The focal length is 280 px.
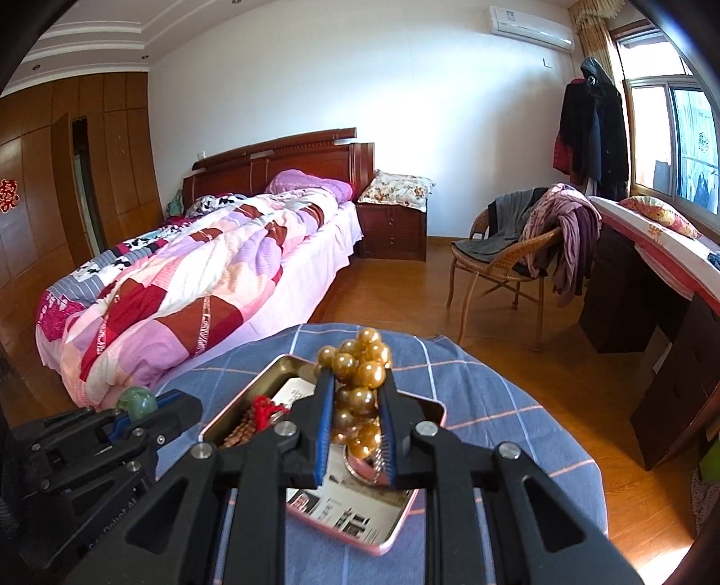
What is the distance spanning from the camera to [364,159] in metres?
1.957

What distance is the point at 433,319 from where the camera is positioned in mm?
1463

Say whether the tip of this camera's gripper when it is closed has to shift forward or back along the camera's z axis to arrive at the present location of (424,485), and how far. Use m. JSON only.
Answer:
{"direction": "back", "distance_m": 0.064}

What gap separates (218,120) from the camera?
213.3cm

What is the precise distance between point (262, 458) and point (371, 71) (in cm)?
260.3

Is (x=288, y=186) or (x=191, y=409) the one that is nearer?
(x=191, y=409)

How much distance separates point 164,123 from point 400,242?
3156mm

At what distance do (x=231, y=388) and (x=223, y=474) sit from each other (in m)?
0.290

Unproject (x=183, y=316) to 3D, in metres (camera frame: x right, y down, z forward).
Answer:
(-0.413, 0.022, 0.589)

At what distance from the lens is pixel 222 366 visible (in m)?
0.352

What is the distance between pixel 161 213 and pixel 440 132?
3.349 meters

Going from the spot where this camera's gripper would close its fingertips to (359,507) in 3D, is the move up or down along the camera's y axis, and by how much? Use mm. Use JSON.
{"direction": "down", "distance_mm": 138}

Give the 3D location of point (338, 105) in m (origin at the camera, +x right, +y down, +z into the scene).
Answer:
(-0.113, -1.737, 1.905)

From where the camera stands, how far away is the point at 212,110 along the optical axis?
2077 mm

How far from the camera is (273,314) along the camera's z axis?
93.0cm

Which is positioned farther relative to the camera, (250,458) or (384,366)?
(384,366)

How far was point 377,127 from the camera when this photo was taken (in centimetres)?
195.0

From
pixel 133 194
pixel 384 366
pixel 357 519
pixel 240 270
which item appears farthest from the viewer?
pixel 133 194

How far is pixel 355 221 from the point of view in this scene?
6.491 ft

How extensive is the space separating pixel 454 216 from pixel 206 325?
219.2 cm

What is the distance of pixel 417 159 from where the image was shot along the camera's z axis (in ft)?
6.637

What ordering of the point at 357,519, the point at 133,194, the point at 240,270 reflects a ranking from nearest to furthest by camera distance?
the point at 357,519 < the point at 240,270 < the point at 133,194

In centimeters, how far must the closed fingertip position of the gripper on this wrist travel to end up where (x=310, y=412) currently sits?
4.0

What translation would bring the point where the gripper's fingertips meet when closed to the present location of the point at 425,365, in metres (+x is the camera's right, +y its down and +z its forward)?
(0.091, 0.035, 0.202)

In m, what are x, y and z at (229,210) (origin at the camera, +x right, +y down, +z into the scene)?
(-0.738, -0.585, 1.484)

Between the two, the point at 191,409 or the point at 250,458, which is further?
the point at 191,409

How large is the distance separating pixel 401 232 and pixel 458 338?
3.475 feet
